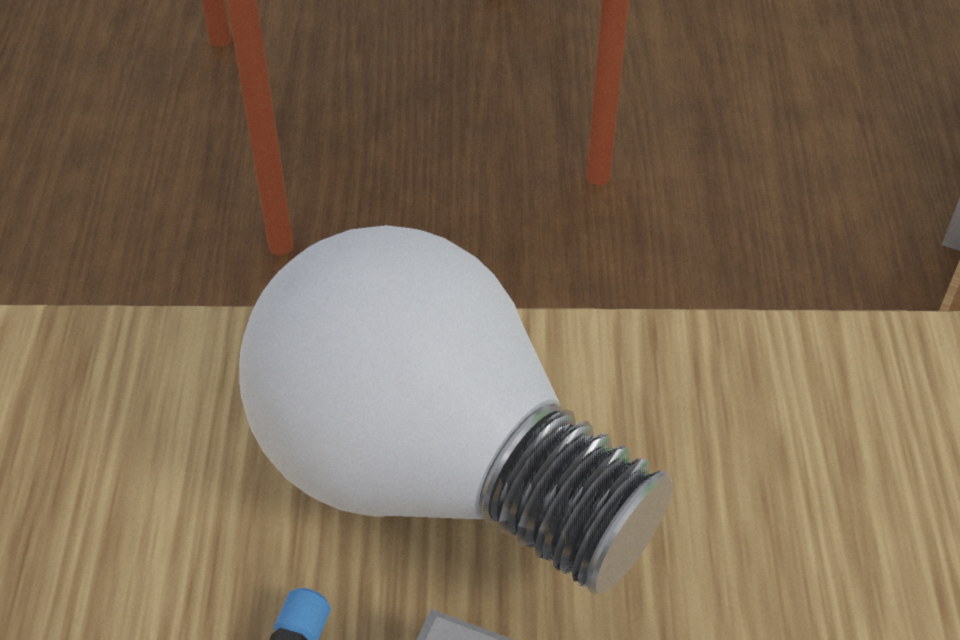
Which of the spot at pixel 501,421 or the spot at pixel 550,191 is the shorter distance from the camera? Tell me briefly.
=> Closer: the spot at pixel 501,421
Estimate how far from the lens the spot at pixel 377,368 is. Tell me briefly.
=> Its depth is about 238 mm.
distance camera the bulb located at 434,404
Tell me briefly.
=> It's about 240 mm away.
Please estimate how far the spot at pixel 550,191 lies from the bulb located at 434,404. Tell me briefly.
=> 1368 mm or so.
